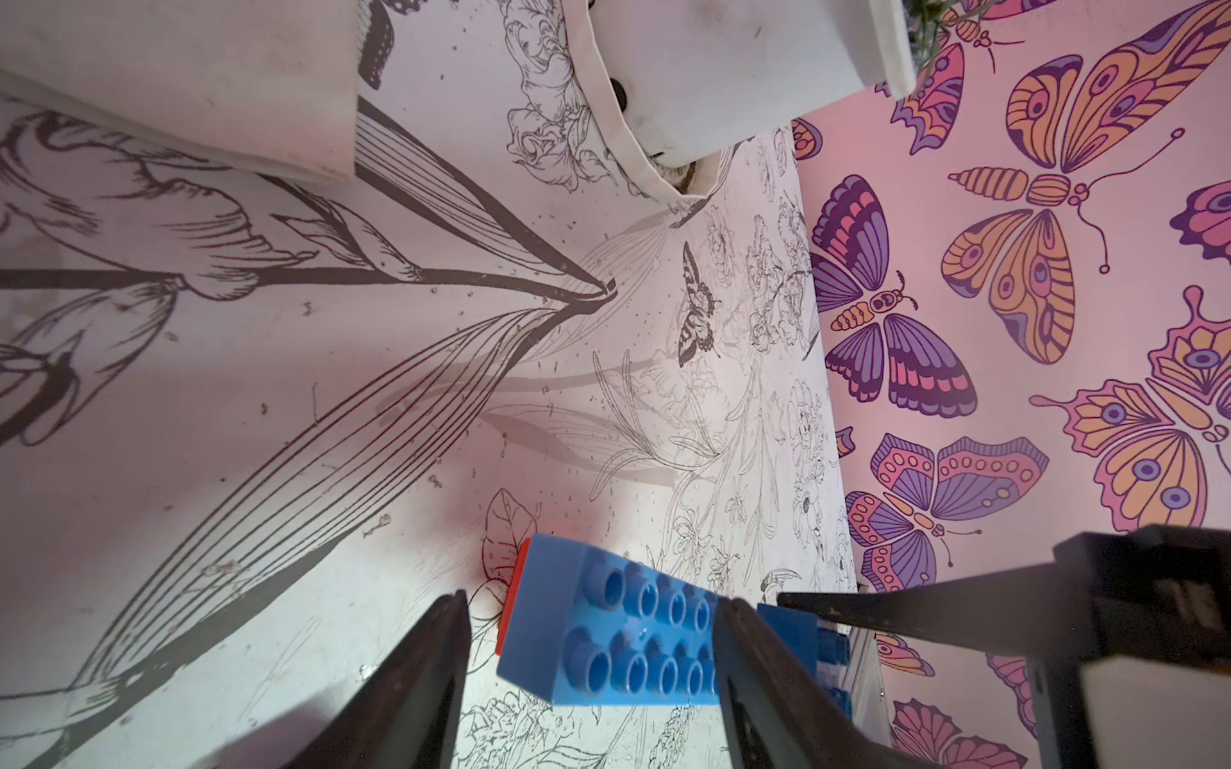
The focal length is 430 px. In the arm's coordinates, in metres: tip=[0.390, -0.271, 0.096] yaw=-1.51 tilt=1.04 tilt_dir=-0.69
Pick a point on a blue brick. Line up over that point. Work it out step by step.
Blue brick: at (609, 636)
Where the gripper would land: (577, 616)
Error right in the picture ≈ 0.011 m
Error up in the picture ≈ -0.006 m
Picture right, in the arm's axes = (cos(yaw), sin(yaw)) = (cos(-1.51), sin(-1.51)) = (0.061, -0.998)
Picture up, in the arm's axes = (-sin(yaw), cos(yaw)) = (0.998, 0.061)
Move = error right × picture right + error up × picture up = 0.011 × (0.061, -0.998) + (-0.006) × (0.998, 0.061) = (-0.005, -0.011) m
Target = tip + move = (0.390, -0.271) + (-0.005, -0.011) = (0.385, -0.282) m
Distance to move = √((-0.005)² + (-0.011)²) = 0.012 m
Lined up before the move (within 0.02 m)? 0.012 < 0.02, so yes
